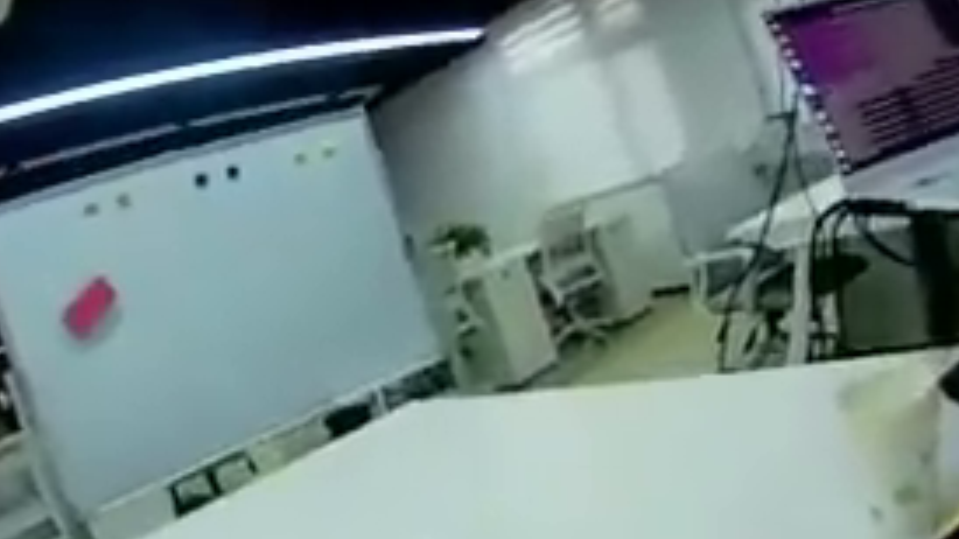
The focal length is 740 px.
Verify: width of the whiteboard > 3 ft?
[A] Yes [B] No
Answer:
B
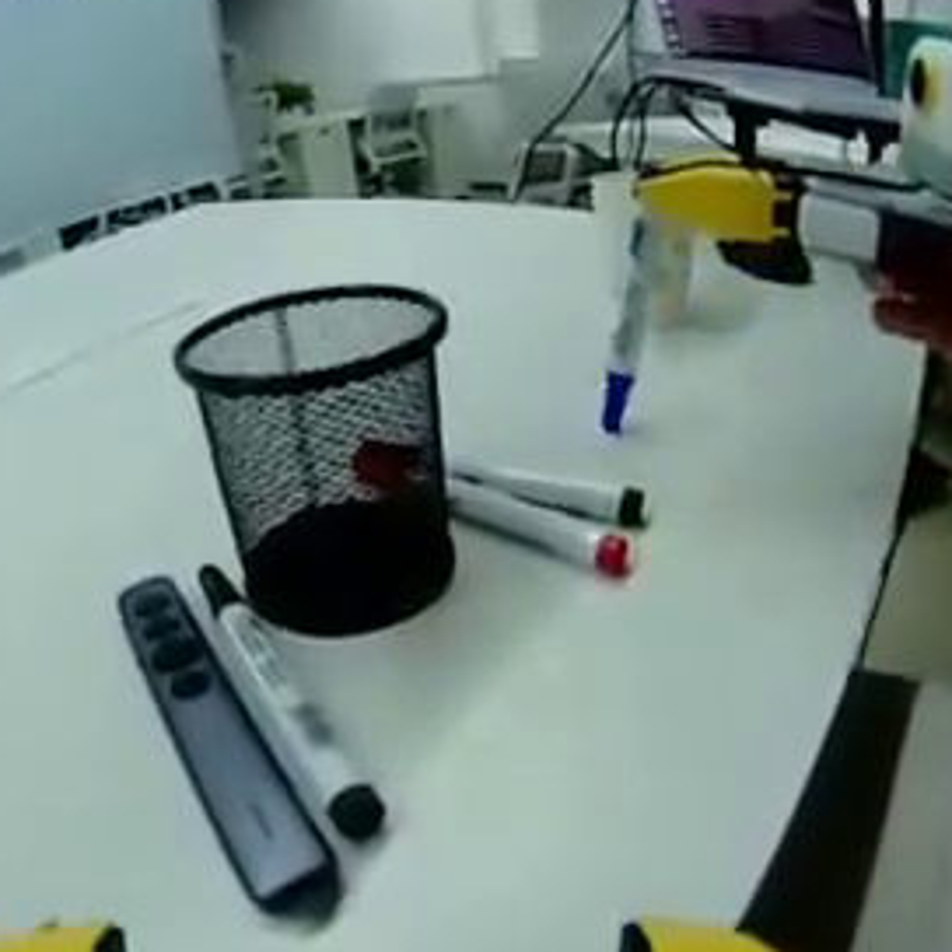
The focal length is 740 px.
Verify: width of the pen holder > 0.5 ft?
[A] No [B] Yes
Answer:
A
